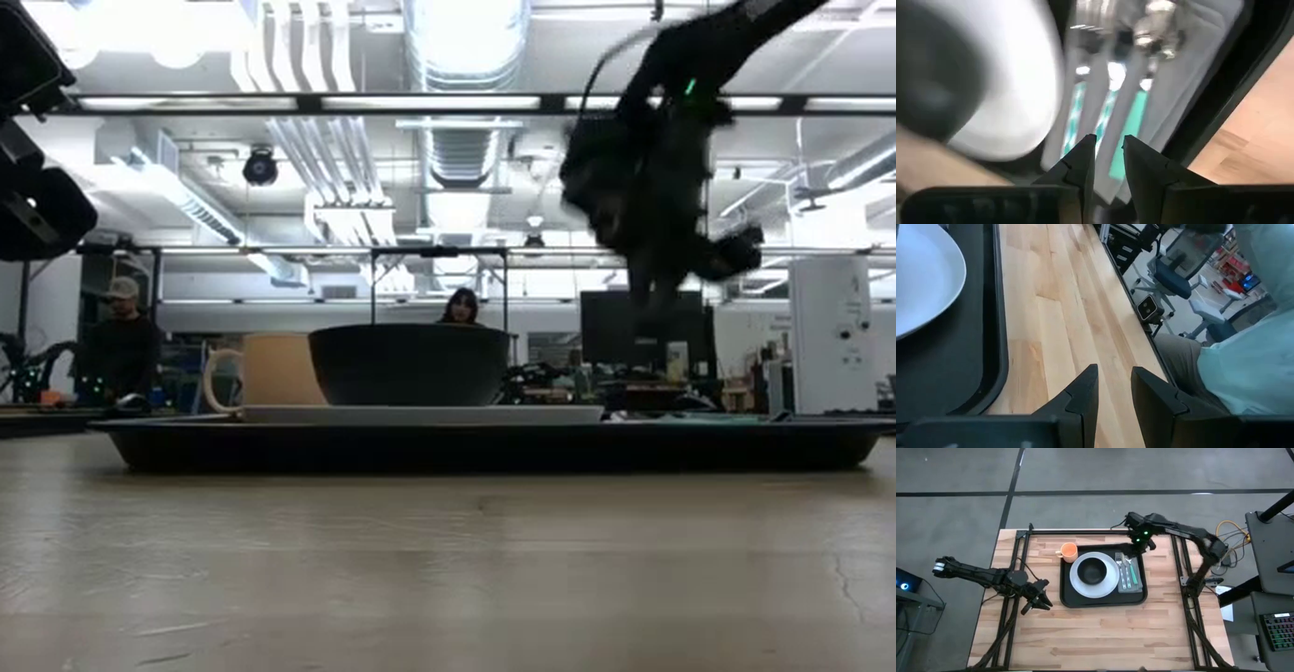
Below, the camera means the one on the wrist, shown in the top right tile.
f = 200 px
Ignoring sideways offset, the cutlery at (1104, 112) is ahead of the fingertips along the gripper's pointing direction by 4 inches.
